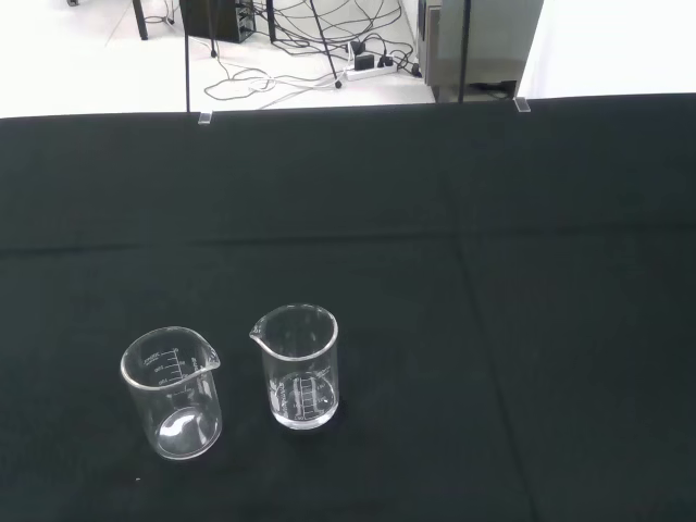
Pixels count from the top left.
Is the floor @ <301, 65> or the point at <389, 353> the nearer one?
point at <389, 353>

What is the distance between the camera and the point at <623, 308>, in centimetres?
70.3

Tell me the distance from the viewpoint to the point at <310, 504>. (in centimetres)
54.0

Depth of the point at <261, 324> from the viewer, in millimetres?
562

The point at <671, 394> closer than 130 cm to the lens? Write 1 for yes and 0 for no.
1

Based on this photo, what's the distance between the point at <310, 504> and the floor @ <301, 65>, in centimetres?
232.6

